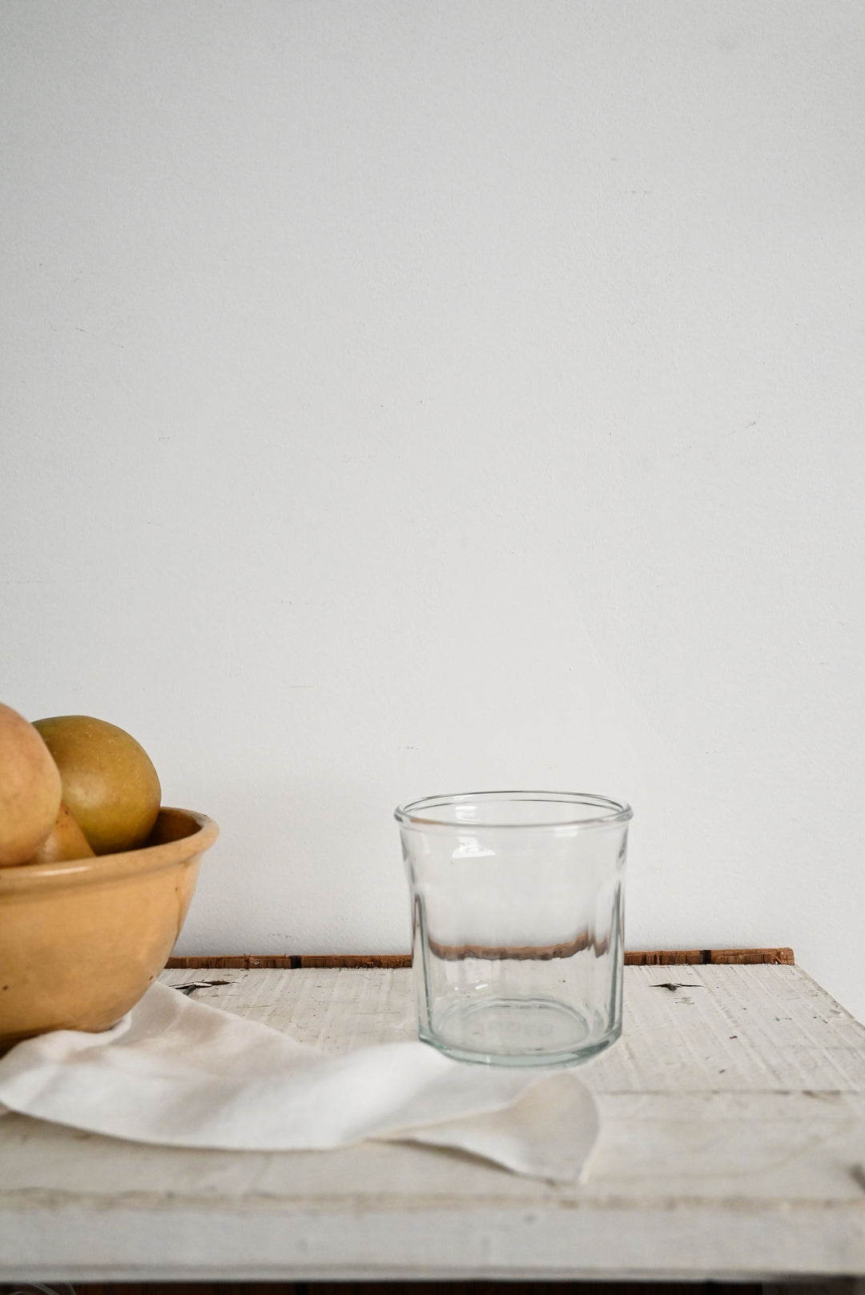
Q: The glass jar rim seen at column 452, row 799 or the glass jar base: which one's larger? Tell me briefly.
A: bigger is the glass jar rim
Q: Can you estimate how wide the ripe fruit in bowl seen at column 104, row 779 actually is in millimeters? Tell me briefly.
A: The ripe fruit in bowl seen at column 104, row 779: about 55mm.
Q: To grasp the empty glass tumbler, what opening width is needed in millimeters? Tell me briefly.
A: It's about 74mm across.
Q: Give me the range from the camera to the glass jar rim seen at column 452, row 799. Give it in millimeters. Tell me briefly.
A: Around 476mm.
